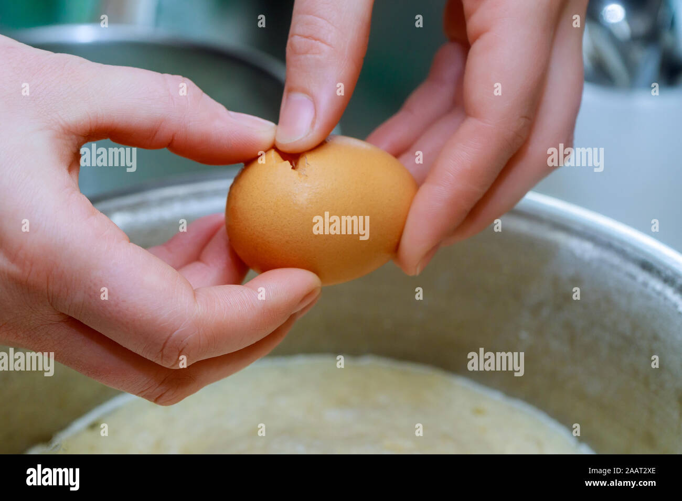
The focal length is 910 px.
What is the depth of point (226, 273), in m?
0.29
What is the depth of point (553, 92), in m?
0.29
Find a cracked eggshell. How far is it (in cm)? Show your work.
Location: (313, 194)
Edge pixels: (226, 222), (416, 192)
Size in pixels = sqrt((416 - 226)**2 + (222 - 192)**2) = 192 px
Actual size ~ 5.7 cm
Depth = focal length * actual size / size in pixels = 910 * 5.7 / 192 = 27.0 cm
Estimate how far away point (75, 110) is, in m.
0.25
